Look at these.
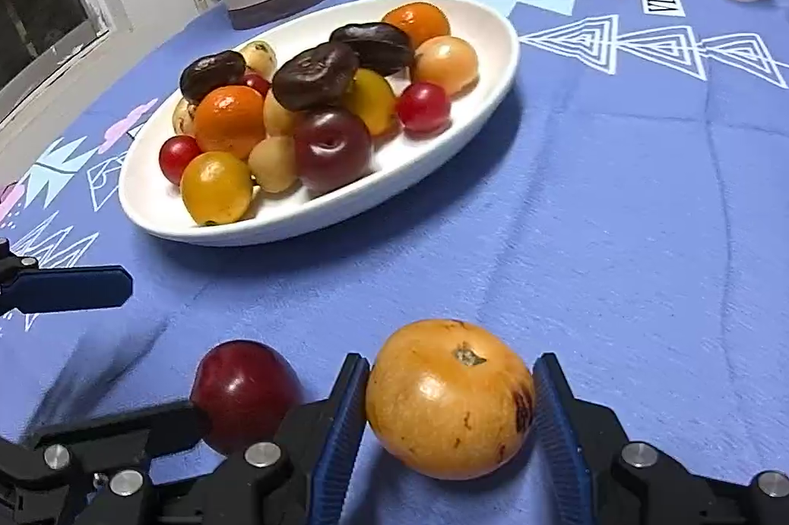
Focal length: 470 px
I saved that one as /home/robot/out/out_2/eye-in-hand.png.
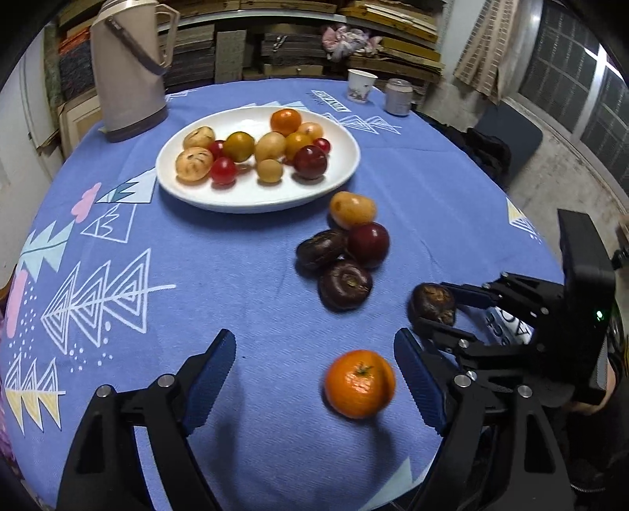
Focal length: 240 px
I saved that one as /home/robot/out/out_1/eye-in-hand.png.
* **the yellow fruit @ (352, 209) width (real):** 5 cm
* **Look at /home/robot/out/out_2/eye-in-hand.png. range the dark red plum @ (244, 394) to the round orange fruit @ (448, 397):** 7 cm
